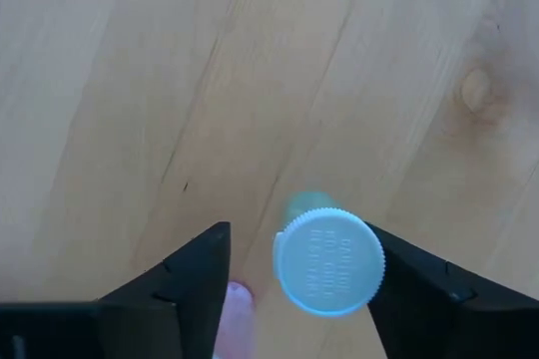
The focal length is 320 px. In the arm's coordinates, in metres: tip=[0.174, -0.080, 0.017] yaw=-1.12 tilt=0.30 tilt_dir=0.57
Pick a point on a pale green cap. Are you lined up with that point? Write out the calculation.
Pale green cap: pixel (329, 261)
Where the gripper would land: (290, 238)
Offset right in the image ~ 0.007 m
Offset up in the image ~ 0.003 m
Image right, in the arm's axes = (cos(yaw), sin(yaw)) = (cos(-1.12), sin(-1.12)) = (0.436, -0.900)
Image up, in the arm's axes = (-sin(yaw), cos(yaw)) = (0.900, 0.436)
Move = offset right * image right + offset up * image up = 0.007 * (0.436, -0.900) + 0.003 * (0.900, 0.436) = (0.006, -0.005) m
New position = tip + move = (0.174, -0.080) + (0.006, -0.005) = (0.180, -0.085) m
Length of the move = sqrt(0.006**2 + (-0.005)**2) = 0.008 m
Lined up (within 0.02 m)? 0.008 < 0.02, so yes
